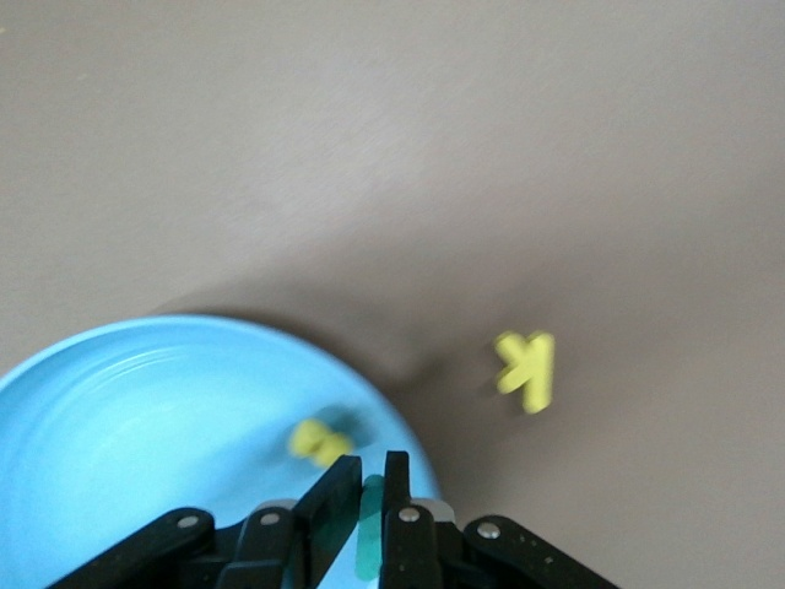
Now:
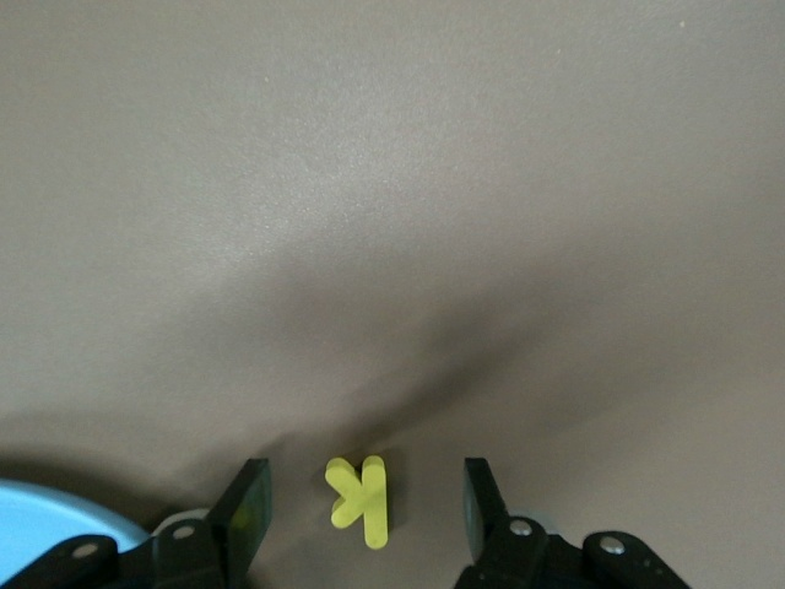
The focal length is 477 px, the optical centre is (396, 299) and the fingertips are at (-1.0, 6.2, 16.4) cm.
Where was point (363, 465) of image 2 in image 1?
[529, 338]
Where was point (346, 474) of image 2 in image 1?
[515, 345]
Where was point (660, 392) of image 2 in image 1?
out of view
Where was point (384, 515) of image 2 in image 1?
[544, 384]
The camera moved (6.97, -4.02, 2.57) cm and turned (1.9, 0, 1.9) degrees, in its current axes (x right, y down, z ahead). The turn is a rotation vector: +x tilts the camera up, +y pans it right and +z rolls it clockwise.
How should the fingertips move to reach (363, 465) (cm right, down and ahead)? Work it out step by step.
Match in image 1: (529, 338)
Lens distortion: small
Corrected for the turn = (529, 338) rotated by (-1.9, 0, -1.9) degrees = (531, 350)
Shift in x = 531 - 363 = 168 px
Pixels from centre = 531 - 396 = 135 px
Depth = (focal length * move right - pixels from centre * move ahead) / shift = (477 * 6.97 - 135 * 2.57) / 168 = (3324.69 - 346.95) / 168 = 2977.74 / 168 = 17.7 cm
Right of the camera = (x - centre x) * depth / focal length = (363 - 396) * 17.7 / 477 = -1.2 cm
Down from the camera = (y - centre y) * depth / focal length = (465 - 299) * 17.7 / 477 = 6.2 cm
From the fingertips = (right, down, depth) - fingertips = (-1.2, 6.2, 17.7) - (-1.0, 6.2, 16.4) = (-0.2, 0.0, 1.3) cm
Between the fingers? maybe
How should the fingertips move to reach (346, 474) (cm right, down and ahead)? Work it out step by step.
Match in image 1: (515, 345)
Lens distortion: small
Corrected for the turn = (515, 345) rotated by (-1.9, 0, -1.9) degrees = (517, 357)
Shift in x = 517 - 346 = 171 px
Pixels from centre = 517 - 396 = 121 px
Depth = (focal length * move right - pixels from centre * move ahead) / shift = (477 * 6.97 - 121 * 2.57) / 171 = (3324.69 - 310.97) / 171 = 3013.72 / 171 = 17.6 cm
Right of the camera = (x - centre x) * depth / focal length = (346 - 396) * 17.6 / 477 = -1.8 cm
Down from the camera = (y - centre y) * depth / focal length = (474 - 299) * 17.6 / 477 = 6.5 cm
From the fingertips = (right, down, depth) - fingertips = (-1.8, 6.5, 17.6) - (-1.0, 6.2, 16.4) = (-0.8, 0.3, 1.2) cm
Between the fingers? maybe
